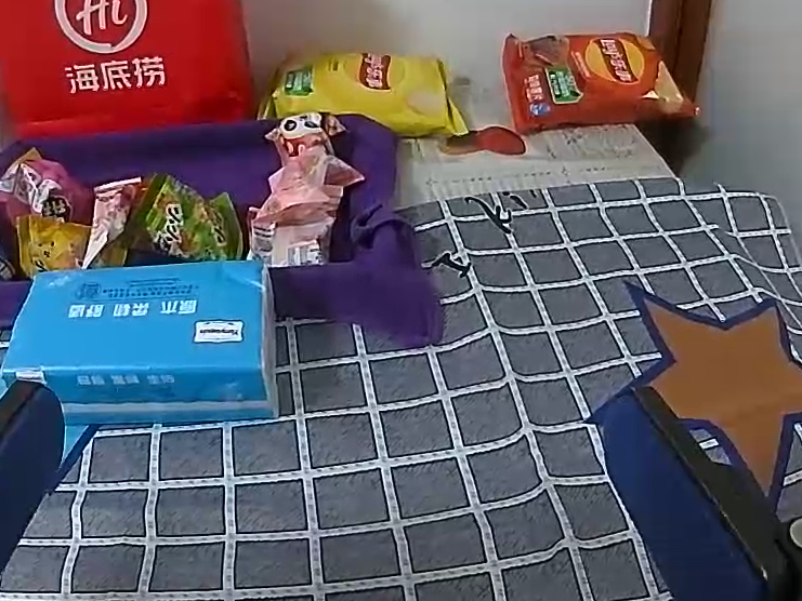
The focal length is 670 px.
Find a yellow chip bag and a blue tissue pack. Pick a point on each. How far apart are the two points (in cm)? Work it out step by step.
Yellow chip bag: at (371, 89), depth ≈ 61.7 cm
Blue tissue pack: at (148, 349), depth ≈ 34.8 cm
Gap across the image ≈ 23.0 cm
Depth gap = 61.7 − 34.8 = 26.9 cm
Total distance = √(gap across the image² + depth gap²) = √(23.0² + 26.9²) = 35.4 cm
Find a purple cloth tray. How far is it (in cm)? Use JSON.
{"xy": [377, 288], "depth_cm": 42.1}
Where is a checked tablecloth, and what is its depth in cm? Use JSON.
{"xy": [377, 548], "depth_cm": 30.1}
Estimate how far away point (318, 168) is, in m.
0.50
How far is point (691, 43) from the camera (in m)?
0.66
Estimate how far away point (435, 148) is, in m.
0.60
